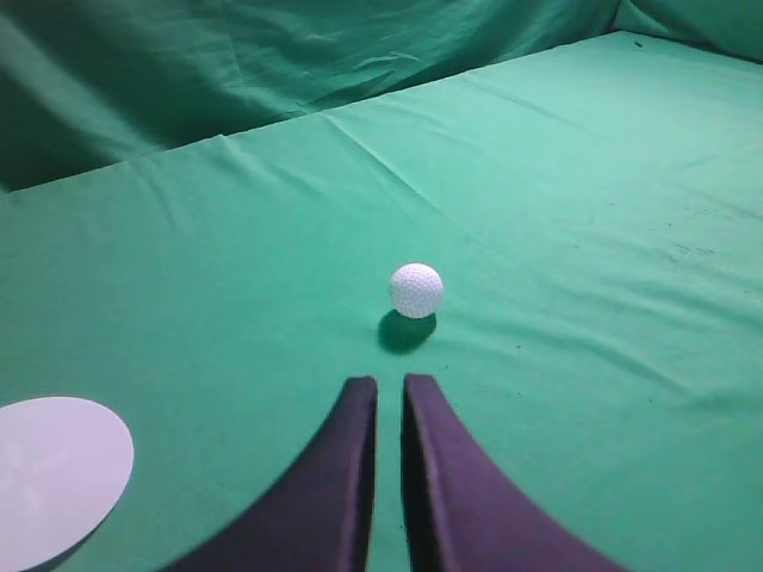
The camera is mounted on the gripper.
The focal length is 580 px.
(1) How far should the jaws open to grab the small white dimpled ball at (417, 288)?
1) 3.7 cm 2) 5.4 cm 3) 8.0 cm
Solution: 1)
